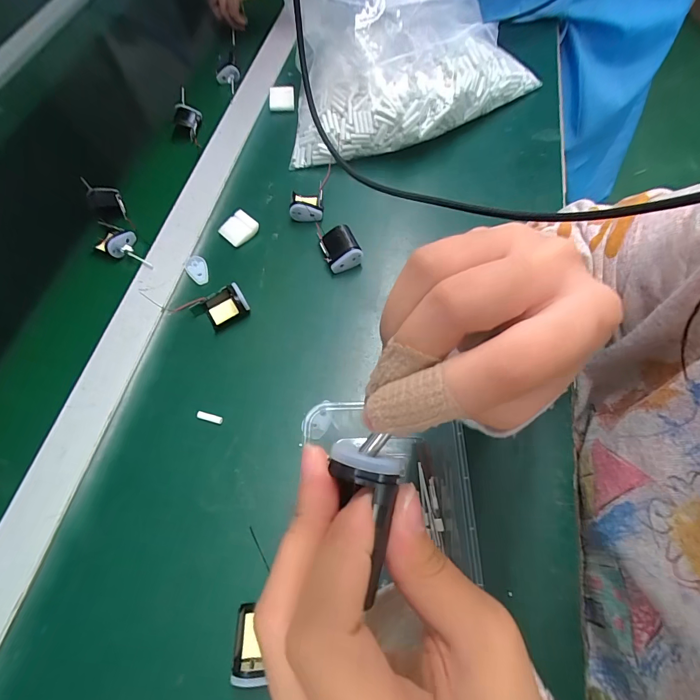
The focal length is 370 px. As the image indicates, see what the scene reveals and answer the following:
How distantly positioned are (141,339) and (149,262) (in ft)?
0.30

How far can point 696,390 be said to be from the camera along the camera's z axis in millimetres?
197

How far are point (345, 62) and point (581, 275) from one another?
44.7 cm

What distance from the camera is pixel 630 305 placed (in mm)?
244

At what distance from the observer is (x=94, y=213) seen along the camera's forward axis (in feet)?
1.42

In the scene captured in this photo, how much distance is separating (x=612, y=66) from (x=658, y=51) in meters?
0.08

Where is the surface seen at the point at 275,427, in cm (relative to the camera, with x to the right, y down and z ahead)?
(-6.5, 6.8, 32.0)

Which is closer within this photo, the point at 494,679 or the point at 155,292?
the point at 494,679

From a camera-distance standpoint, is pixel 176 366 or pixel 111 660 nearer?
pixel 111 660

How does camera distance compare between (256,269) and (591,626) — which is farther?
(256,269)

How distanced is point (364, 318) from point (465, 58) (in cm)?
33.8

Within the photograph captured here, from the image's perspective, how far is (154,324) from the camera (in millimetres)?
373

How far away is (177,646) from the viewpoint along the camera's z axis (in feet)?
0.86

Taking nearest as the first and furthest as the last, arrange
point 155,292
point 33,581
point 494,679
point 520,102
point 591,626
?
point 494,679, point 591,626, point 33,581, point 155,292, point 520,102

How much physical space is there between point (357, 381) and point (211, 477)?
14.8 cm

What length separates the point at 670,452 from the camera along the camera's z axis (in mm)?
209

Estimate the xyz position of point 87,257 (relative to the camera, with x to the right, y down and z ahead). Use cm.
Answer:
(-30.4, -10.7, 42.5)

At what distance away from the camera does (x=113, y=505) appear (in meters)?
0.30

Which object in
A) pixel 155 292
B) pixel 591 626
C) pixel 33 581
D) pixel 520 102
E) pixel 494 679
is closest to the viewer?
pixel 494 679

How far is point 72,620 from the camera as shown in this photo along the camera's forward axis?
27.2cm

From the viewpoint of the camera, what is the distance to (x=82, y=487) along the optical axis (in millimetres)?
307

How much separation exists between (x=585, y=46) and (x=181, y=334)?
743mm

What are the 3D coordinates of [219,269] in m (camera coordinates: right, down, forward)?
(-0.140, -0.087, 0.394)
